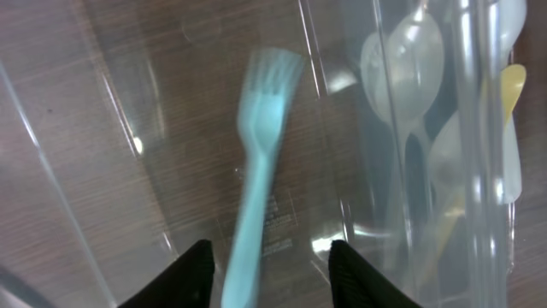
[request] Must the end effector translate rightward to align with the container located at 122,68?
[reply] No.
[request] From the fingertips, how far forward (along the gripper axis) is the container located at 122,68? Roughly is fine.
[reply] 8 centimetres.
